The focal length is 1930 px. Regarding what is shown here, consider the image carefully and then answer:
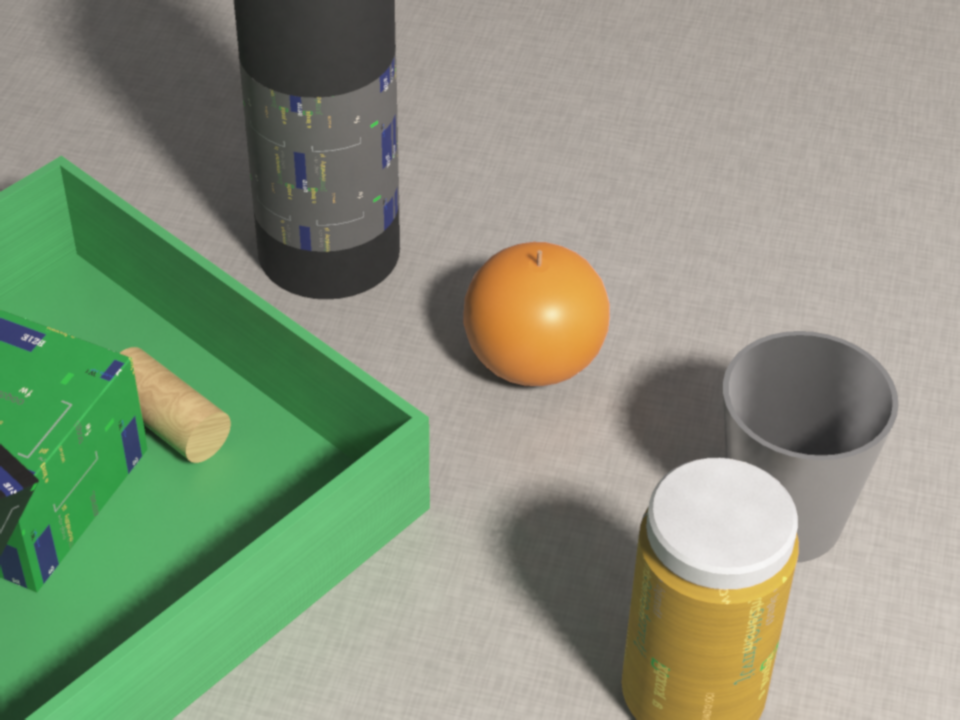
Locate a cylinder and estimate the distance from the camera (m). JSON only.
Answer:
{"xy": [177, 410], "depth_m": 1.053}

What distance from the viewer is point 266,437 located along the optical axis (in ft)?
3.55

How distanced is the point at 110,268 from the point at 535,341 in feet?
0.90

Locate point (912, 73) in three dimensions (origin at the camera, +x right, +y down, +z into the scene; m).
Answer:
(0.296, -0.196, 1.320)

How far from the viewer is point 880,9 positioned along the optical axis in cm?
137.0

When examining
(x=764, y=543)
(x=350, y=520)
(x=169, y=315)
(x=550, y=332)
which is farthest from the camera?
(x=169, y=315)

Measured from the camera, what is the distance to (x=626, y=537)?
1040 millimetres

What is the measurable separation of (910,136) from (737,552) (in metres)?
0.51

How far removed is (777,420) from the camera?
104.3cm

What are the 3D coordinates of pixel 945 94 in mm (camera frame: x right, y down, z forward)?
(315, -180, 1305)

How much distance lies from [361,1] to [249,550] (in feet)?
0.97

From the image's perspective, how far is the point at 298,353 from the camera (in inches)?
41.25

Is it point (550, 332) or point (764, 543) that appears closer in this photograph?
point (764, 543)

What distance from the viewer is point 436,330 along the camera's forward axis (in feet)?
3.76

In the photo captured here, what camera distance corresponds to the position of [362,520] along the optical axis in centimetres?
100.1

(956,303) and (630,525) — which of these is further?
(956,303)

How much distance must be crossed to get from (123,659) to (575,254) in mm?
356

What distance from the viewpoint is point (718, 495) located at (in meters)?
0.88
